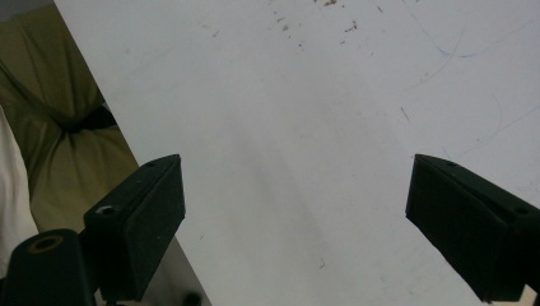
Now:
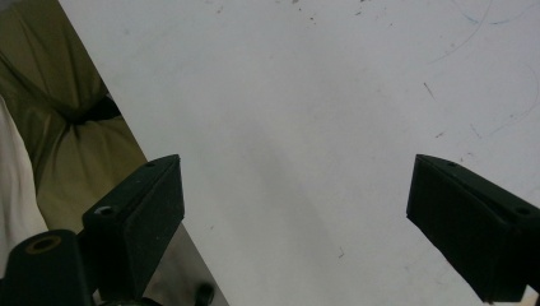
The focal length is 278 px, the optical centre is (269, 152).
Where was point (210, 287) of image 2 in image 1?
[198, 297]
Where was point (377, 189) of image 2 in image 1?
[357, 204]
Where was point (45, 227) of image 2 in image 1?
[37, 234]
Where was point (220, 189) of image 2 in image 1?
[211, 201]
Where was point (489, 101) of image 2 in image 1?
[459, 126]
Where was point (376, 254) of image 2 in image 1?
[354, 265]
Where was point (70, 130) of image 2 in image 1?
[65, 138]
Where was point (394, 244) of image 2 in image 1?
[371, 255]
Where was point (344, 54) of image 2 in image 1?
[329, 79]
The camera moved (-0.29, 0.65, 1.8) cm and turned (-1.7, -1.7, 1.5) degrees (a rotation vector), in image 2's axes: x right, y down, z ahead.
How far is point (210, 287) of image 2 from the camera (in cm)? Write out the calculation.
Same point in image 1: (198, 297)
Lens distortion: small
Corrected for the turn = (198, 297) rotated by (1.7, 1.7, -1.5) degrees = (211, 287)
Disparity in x = 211 − 210 = 1 px, too small to triangulate
Depth by eye ≈ 89.4 cm
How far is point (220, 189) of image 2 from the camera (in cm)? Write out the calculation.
Same point in image 1: (211, 201)
Lens distortion: small
Corrected for the turn = (211, 201) rotated by (1.7, 1.7, -1.5) degrees = (221, 194)
Disparity in y = 194 − 189 = 5 px, too small to triangulate
Depth by eye ≈ 23.6 cm
